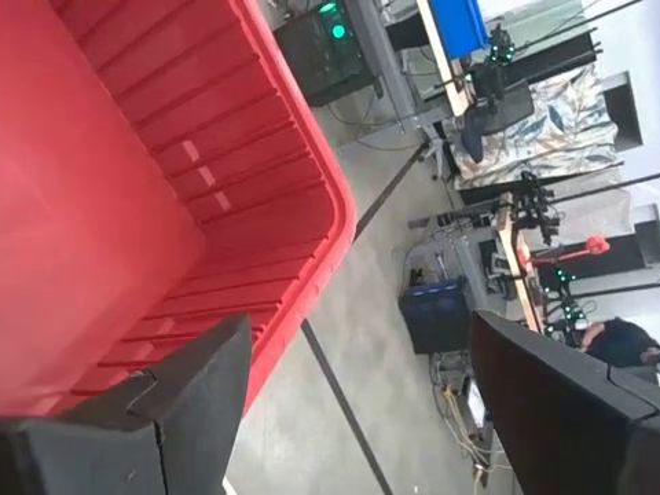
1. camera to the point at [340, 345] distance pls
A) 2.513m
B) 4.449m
A) 2.513m
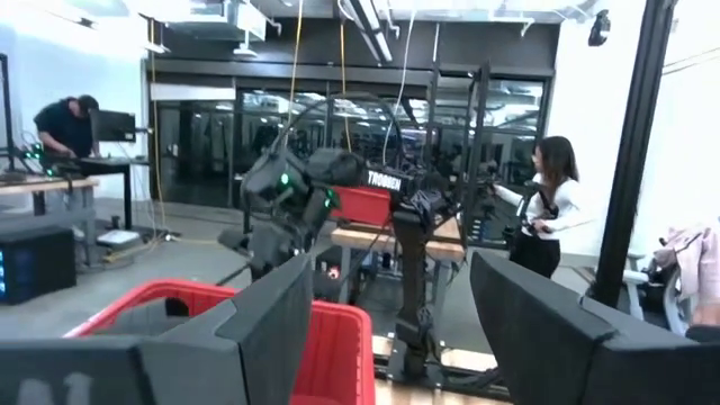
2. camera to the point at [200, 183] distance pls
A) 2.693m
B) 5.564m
B) 5.564m
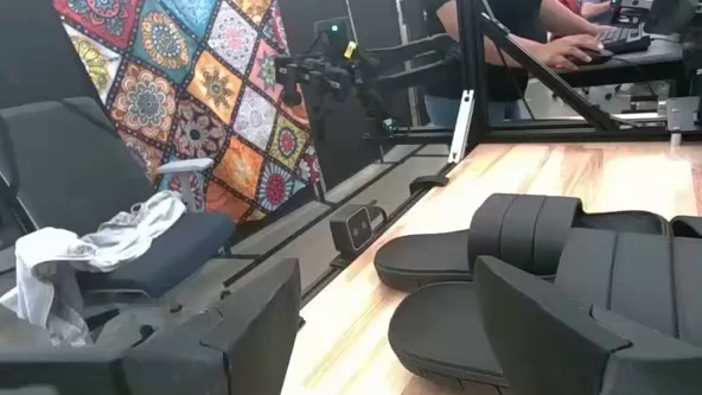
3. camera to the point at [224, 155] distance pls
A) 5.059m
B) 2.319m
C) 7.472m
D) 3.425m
B) 2.319m
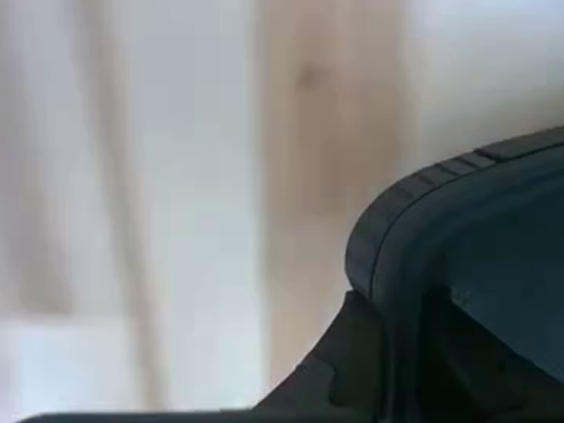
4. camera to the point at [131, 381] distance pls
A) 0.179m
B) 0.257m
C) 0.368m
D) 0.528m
A) 0.179m
